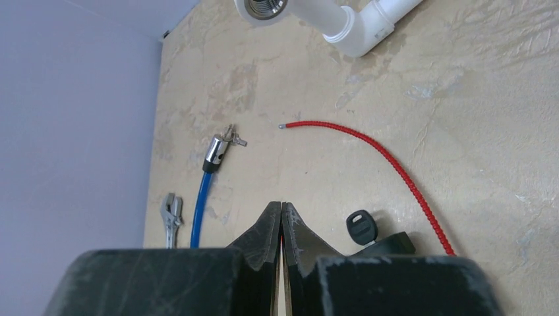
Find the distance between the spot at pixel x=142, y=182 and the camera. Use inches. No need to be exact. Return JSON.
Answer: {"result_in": 28}
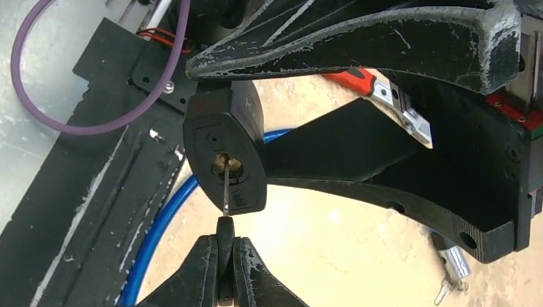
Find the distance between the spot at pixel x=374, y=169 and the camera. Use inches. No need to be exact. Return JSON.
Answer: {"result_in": 8}
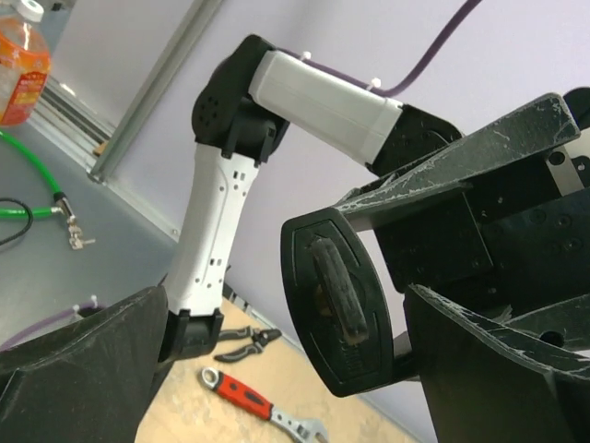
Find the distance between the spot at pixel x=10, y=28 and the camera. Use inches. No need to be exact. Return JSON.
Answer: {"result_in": 23}
